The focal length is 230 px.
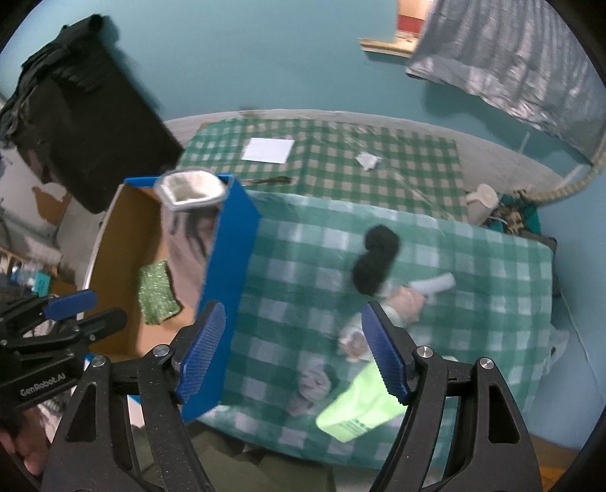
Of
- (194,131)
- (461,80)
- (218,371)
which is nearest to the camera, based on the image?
(218,371)

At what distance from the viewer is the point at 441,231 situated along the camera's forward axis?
305 millimetres

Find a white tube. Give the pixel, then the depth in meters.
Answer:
[435,283], 0.274 meters

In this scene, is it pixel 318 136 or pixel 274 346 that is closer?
pixel 274 346

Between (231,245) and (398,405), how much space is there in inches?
11.55

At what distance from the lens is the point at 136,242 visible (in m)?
0.359

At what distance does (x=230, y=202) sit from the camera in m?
0.262

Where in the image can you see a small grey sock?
[315, 382]

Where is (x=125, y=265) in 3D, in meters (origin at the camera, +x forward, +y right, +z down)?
(0.336, -0.297, 0.036)

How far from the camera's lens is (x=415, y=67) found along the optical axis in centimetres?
42.4

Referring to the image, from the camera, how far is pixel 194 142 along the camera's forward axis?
0.933 m

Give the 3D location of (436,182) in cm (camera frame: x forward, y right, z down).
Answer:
(68.0, 49.6, -21.6)

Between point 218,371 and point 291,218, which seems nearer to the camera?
point 218,371

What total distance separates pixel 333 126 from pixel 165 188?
76.2cm

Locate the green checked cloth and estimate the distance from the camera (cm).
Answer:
[303, 265], 32.8 cm

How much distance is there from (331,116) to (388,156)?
0.274 meters

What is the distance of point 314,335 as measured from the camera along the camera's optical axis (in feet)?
0.961

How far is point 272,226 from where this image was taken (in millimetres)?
355

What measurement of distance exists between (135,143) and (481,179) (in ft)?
5.525

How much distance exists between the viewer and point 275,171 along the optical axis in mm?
815

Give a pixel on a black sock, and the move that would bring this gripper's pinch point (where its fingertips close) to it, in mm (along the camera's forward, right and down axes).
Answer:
(374, 260), offset (145, 98, -17)
